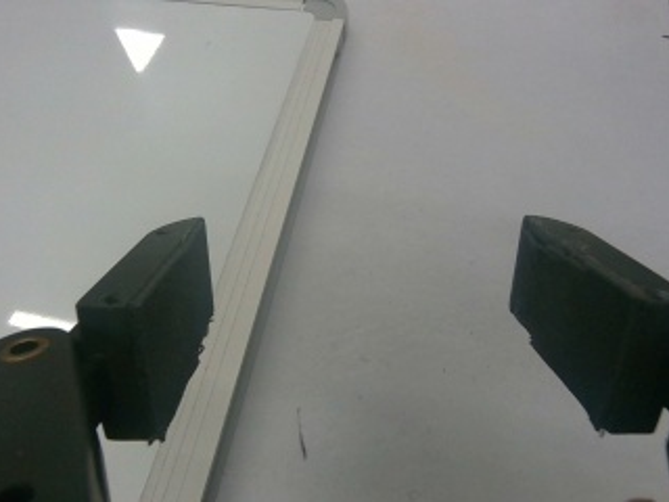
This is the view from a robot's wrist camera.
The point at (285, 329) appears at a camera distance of 6.2 in.
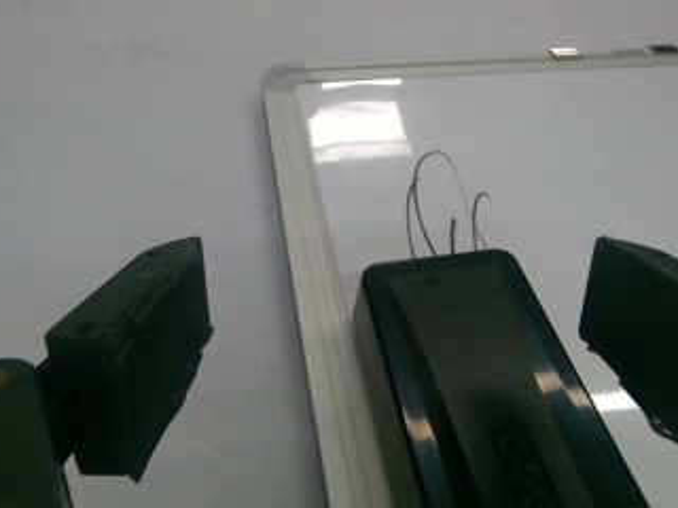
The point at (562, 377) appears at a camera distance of 4.5 in.
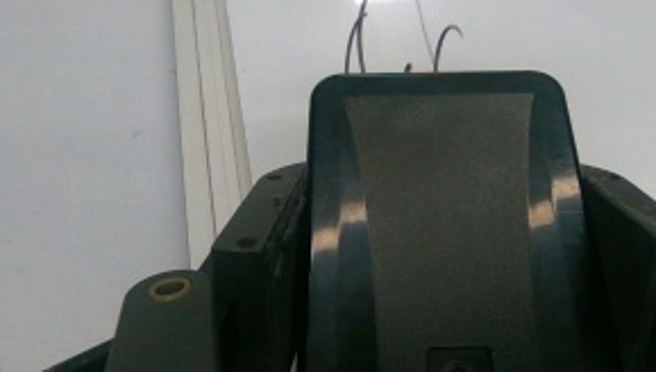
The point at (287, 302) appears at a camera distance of 3.0 in.
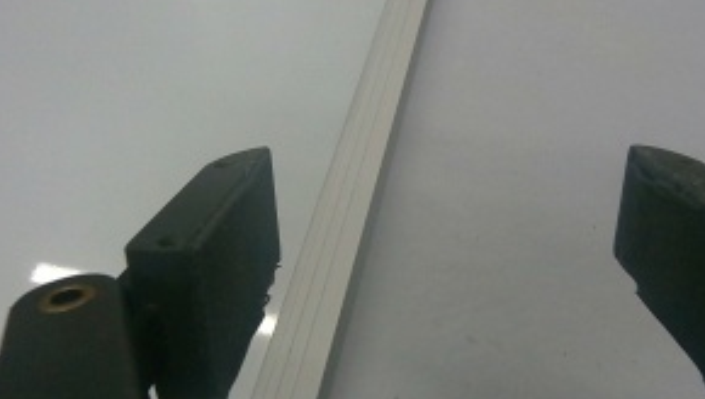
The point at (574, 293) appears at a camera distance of 6.1 in.
